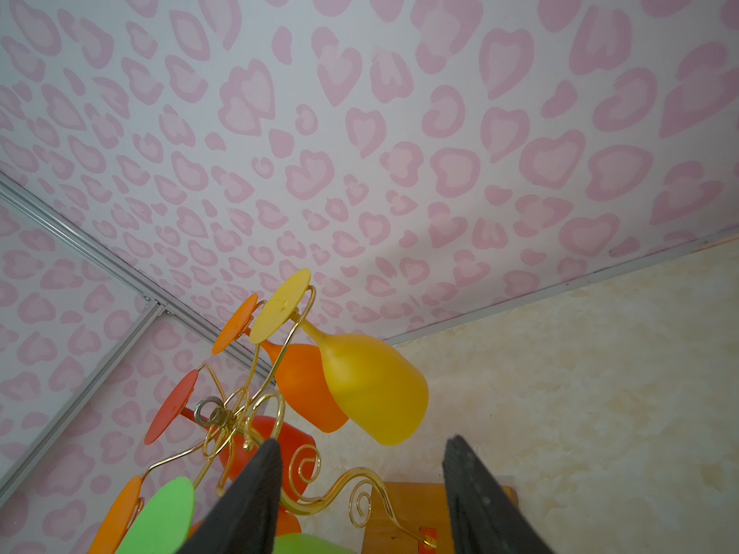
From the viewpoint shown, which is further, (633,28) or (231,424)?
(633,28)

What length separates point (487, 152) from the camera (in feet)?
1.387

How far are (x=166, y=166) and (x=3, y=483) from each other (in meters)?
0.609

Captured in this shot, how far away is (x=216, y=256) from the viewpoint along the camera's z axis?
0.694 metres

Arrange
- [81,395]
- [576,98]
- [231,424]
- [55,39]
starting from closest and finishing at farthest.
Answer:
1. [231,424]
2. [576,98]
3. [55,39]
4. [81,395]

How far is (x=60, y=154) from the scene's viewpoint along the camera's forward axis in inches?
23.43

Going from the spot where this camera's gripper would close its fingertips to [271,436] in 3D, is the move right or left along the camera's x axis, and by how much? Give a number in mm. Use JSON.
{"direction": "left", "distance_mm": 73}

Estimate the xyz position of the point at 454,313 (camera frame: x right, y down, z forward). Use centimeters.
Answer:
(17.1, 6.9, 63.5)

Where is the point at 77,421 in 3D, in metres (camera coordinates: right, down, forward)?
(-0.633, 0.292, 0.645)

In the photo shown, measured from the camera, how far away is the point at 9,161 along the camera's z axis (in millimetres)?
630

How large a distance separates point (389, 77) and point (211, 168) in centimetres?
34.6

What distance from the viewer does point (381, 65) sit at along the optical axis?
0.386 metres

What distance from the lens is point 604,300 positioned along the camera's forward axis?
446 millimetres

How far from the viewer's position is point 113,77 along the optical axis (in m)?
0.476

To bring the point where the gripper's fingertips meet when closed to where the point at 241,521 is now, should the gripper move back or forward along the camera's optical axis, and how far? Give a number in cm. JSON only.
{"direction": "back", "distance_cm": 3.0}

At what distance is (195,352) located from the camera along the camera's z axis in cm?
86.6

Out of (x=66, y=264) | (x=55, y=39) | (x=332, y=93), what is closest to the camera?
(x=332, y=93)

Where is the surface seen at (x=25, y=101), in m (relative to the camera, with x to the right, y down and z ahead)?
(-0.616, -0.294, 0.535)

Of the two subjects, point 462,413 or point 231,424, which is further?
point 462,413

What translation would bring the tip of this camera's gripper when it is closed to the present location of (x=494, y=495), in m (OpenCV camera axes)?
(0.032, -0.005, -0.024)

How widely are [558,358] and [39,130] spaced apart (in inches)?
38.19

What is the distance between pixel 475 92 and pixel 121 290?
0.895m

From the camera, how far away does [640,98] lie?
350 mm

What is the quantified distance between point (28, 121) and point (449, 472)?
0.872 meters

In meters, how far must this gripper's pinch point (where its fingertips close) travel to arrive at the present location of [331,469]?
0.572

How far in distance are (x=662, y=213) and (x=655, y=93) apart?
15.5 centimetres

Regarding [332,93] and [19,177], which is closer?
[332,93]
